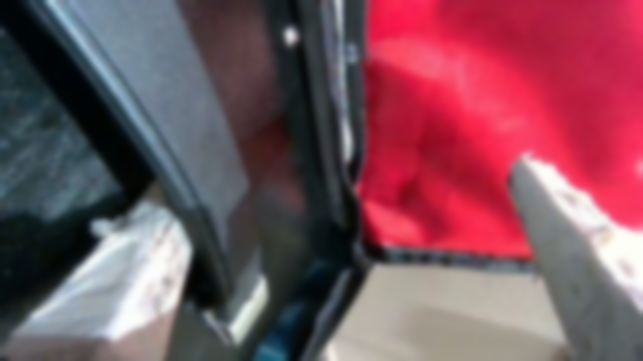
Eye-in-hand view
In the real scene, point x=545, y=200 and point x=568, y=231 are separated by 1.2 cm, point to point.
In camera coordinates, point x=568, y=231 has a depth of 8.7 cm.
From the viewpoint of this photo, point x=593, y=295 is 7.7 cm away.
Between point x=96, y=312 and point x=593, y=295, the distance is 9.2 cm.
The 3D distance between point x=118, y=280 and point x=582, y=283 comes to 9.1 cm.
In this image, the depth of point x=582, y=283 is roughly 8.1 cm.
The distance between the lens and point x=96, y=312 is 6.7 cm.
